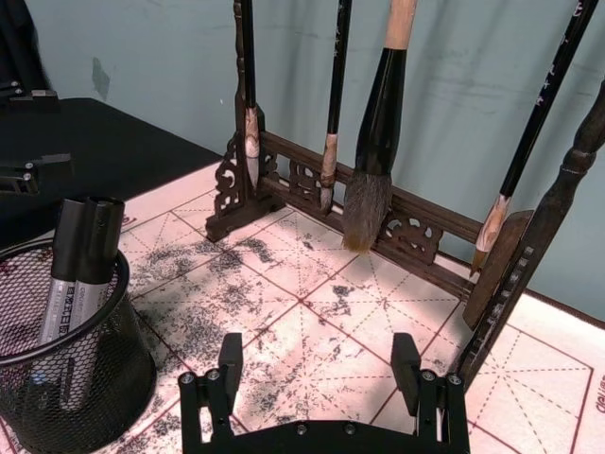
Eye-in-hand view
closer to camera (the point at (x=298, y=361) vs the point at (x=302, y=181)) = point at (x=298, y=361)
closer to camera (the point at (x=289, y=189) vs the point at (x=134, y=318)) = point at (x=134, y=318)
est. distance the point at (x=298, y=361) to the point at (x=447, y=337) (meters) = 0.118
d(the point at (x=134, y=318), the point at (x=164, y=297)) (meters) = 0.088
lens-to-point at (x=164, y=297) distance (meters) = 0.308
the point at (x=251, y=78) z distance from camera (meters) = 0.290
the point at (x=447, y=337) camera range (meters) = 0.286
